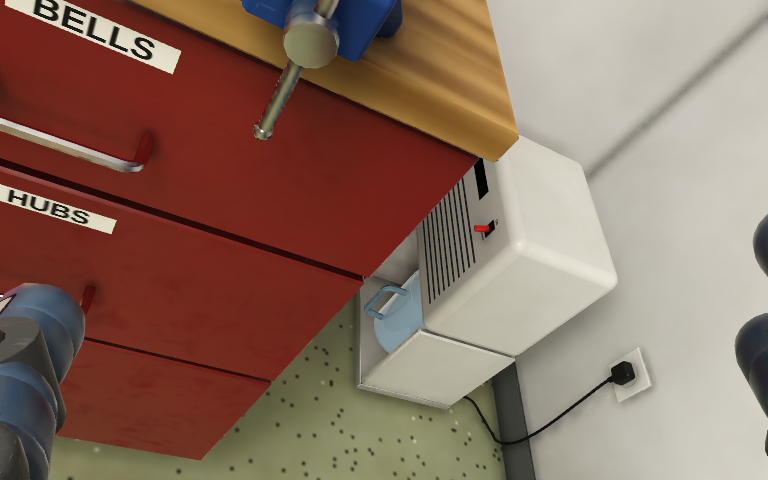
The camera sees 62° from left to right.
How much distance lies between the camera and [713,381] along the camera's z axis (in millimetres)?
1092

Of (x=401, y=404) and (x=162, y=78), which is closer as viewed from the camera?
(x=162, y=78)

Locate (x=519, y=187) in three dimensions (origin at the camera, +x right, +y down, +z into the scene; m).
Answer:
(0.241, -0.094, 1.131)

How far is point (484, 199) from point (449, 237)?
11.4 cm

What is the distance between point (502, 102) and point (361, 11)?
0.20 m

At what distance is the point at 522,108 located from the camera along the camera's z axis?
1.39m

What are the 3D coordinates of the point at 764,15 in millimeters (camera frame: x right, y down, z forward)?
(738, -436, 1232)

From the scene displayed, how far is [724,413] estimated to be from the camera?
1.06 metres

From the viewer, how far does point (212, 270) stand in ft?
2.09

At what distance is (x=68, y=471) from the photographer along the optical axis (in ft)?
3.33

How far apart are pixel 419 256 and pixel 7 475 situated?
125.1 cm

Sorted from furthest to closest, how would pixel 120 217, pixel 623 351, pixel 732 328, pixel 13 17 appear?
pixel 623 351 > pixel 732 328 > pixel 120 217 > pixel 13 17

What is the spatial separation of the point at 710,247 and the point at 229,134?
3.285ft

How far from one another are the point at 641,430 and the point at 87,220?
1.04 m

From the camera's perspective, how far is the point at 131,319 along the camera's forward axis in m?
0.70

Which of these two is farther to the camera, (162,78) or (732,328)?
(732,328)

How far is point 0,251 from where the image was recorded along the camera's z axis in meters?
0.61

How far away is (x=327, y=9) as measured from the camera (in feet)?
1.07

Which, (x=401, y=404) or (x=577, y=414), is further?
(x=401, y=404)

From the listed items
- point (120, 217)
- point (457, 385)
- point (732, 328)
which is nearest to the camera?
point (120, 217)

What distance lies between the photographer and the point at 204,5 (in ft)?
1.33

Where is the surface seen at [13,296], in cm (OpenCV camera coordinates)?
(-7.2, 1.1, 12.3)

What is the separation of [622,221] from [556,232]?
1.220 ft
